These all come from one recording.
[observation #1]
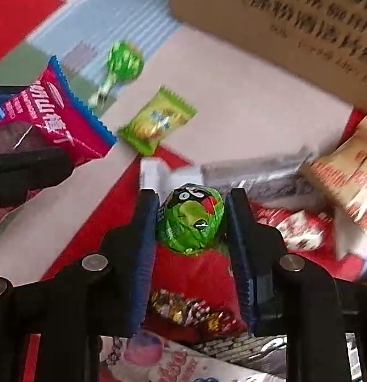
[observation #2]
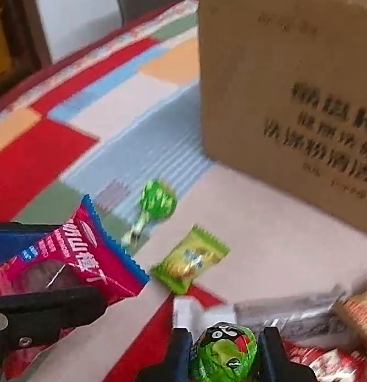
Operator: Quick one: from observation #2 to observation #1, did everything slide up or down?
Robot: up
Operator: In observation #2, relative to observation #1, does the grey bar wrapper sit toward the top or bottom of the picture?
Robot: bottom
